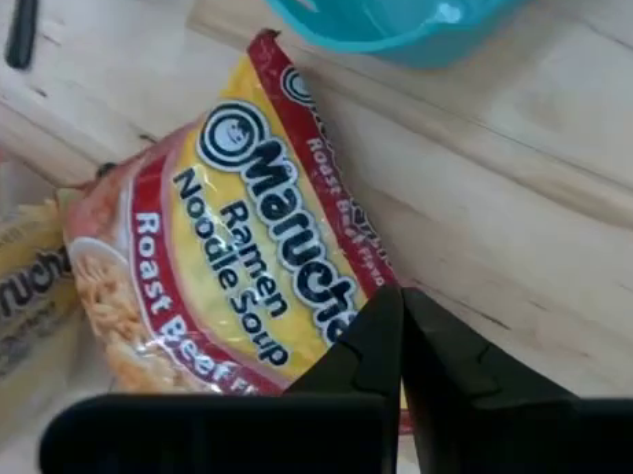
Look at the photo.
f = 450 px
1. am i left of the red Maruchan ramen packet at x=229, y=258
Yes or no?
no
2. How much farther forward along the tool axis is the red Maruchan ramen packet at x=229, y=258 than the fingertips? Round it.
~0.03 metres
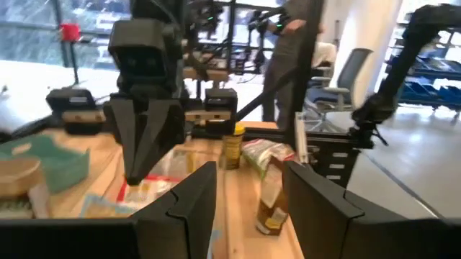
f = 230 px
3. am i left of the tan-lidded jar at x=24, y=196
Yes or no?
no
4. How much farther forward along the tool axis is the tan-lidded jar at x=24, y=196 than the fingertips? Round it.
~0.16 metres
